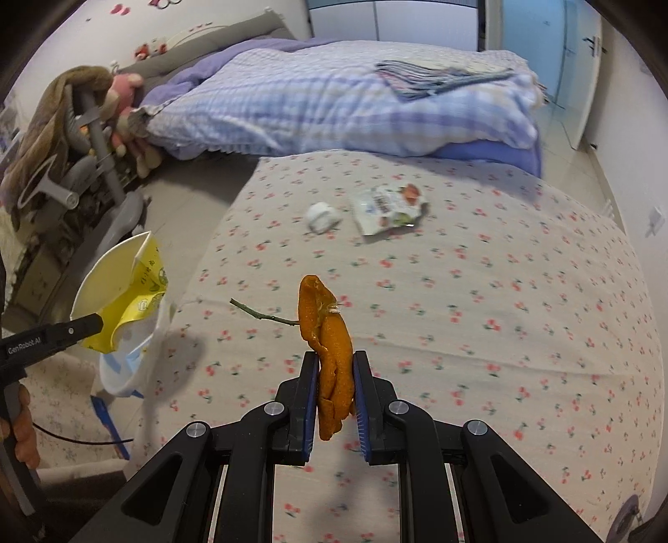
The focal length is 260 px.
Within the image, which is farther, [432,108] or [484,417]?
[432,108]

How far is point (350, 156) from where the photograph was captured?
0.38 m

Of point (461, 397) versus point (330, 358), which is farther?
point (461, 397)

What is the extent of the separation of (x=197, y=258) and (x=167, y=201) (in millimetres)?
552

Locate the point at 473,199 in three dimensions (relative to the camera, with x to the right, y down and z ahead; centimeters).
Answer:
(18.7, -12.9, 30.0)

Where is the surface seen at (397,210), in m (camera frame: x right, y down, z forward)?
(0.070, -0.096, 0.278)

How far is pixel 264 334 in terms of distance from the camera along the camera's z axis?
0.24 metres

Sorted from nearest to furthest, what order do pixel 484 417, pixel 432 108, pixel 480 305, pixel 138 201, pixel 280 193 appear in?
pixel 484 417, pixel 480 305, pixel 432 108, pixel 280 193, pixel 138 201

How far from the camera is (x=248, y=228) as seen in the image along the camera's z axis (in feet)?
1.10

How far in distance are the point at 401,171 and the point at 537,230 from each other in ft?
0.72

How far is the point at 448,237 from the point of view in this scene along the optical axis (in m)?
0.28

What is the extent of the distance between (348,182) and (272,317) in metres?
0.22

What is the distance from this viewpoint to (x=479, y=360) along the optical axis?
203mm

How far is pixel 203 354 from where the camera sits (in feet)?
0.80

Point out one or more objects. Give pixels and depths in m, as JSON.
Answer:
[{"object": "orange peel", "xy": [322, 318], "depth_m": 0.127}, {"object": "bed", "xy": [501, 313], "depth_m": 0.220}, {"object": "snack pouch", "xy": [388, 206], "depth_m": 0.284}, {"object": "checked quilt", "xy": [313, 100], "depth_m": 0.417}]

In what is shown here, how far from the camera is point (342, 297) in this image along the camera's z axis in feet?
0.84

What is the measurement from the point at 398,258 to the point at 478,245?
10.1 centimetres

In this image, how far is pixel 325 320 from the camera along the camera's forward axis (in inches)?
4.99
